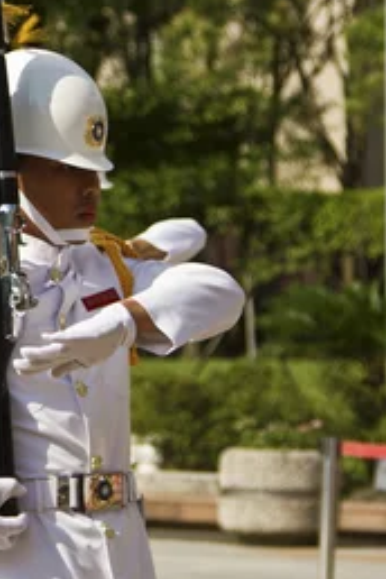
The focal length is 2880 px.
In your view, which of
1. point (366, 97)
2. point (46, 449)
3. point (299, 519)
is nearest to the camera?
point (46, 449)

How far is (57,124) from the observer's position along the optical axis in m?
5.02

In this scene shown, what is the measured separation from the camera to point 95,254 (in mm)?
5213

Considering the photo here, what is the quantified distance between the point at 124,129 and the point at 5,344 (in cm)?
2126

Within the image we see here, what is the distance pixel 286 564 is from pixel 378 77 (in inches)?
967

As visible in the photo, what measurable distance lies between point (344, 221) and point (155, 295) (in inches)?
1488

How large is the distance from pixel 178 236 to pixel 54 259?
1.37 feet

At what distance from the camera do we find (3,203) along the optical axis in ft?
16.0

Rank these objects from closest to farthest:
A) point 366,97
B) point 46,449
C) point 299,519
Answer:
point 46,449, point 299,519, point 366,97

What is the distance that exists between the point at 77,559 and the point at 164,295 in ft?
1.59

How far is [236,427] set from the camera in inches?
868

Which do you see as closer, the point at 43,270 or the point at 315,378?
the point at 43,270

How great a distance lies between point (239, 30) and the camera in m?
46.8

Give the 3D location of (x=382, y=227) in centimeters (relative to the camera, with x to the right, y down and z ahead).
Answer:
(277, -90, 4210)

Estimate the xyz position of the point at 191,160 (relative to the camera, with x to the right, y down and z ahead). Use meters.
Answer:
(-0.01, -1.19, 26.64)

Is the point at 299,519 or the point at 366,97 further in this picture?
the point at 366,97

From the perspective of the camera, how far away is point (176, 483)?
2146 cm

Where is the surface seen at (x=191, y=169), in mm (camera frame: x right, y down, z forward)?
(-10, -1107, 26573)

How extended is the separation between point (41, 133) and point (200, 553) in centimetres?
1412

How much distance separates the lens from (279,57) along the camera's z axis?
45928 mm

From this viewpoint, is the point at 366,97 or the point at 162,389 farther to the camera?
the point at 366,97

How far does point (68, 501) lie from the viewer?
5007 mm

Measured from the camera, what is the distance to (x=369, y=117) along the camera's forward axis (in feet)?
149
